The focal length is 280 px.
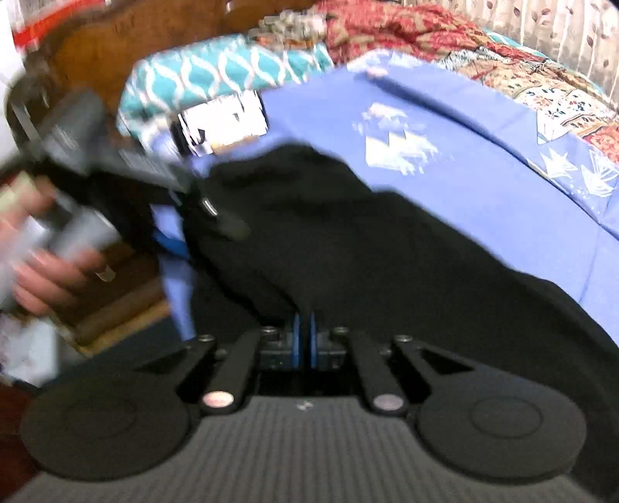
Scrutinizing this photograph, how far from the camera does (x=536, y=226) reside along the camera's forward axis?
11.56 inches

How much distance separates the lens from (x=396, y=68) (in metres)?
0.643

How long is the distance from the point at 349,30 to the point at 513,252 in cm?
86.8

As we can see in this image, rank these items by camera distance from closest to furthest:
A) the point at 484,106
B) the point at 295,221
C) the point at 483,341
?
the point at 483,341, the point at 295,221, the point at 484,106

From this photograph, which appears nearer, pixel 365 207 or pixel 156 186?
pixel 156 186

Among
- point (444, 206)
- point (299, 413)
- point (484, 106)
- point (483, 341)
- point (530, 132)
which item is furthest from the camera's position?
point (484, 106)

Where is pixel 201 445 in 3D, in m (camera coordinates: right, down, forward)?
(-0.019, 0.036, 0.042)

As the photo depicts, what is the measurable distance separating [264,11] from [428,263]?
3.769 ft

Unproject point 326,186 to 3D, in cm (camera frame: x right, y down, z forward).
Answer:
(2.5, -7.3, 31.9)

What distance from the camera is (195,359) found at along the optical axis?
0.074 metres

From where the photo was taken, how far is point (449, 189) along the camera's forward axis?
1.156 feet

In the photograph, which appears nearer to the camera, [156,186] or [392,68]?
[156,186]

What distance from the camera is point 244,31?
33.64 inches

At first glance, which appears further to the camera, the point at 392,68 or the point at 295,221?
the point at 392,68

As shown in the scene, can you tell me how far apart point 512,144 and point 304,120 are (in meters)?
0.402

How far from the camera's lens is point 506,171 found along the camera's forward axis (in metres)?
0.382

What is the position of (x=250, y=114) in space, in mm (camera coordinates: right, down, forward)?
(-101, -253, 491)

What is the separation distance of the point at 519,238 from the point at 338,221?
0.230 m

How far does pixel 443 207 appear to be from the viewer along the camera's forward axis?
1.076 feet

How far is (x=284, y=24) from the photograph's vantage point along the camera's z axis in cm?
74.6

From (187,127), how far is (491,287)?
0.516 meters

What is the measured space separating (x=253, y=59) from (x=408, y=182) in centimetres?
62.0

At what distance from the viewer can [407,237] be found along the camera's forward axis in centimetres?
25.8
